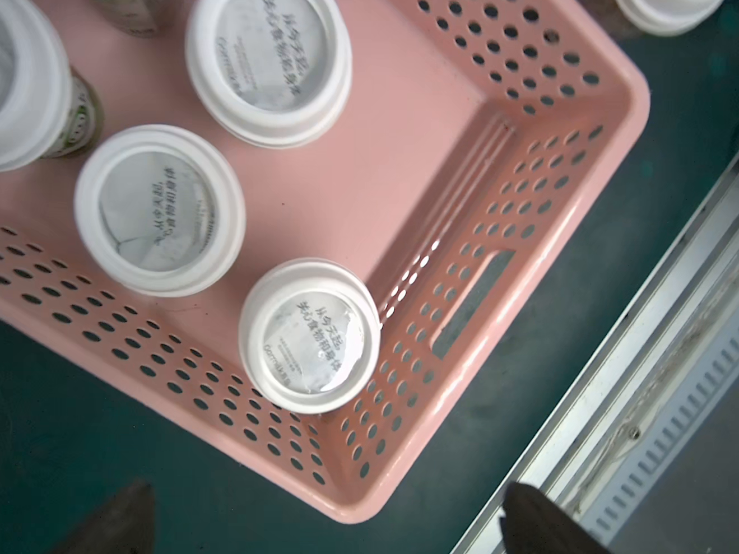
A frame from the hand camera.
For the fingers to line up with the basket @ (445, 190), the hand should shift eight centimetres right.
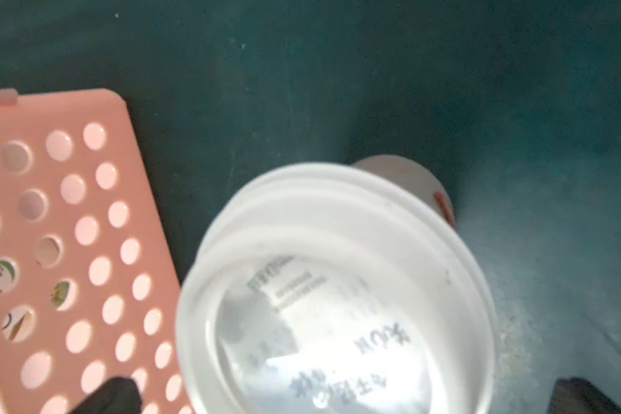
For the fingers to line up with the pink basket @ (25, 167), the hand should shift ten centimetres left.
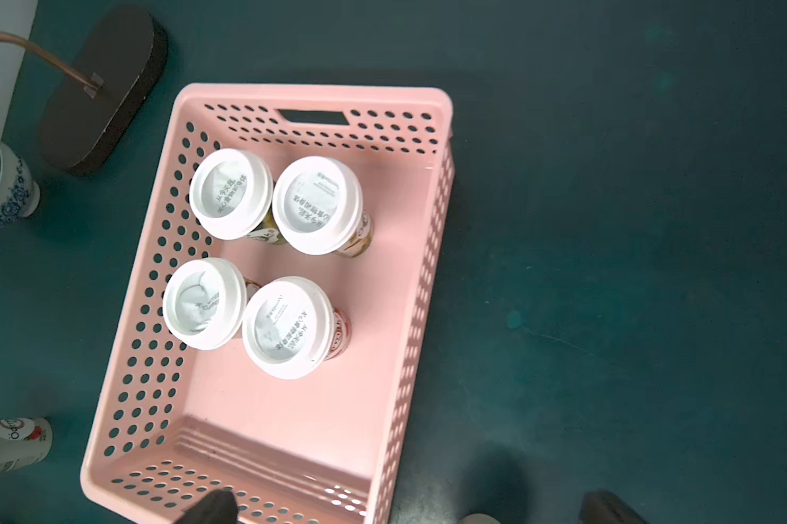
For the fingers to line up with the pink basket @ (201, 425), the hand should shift twenty-one centimetres left.
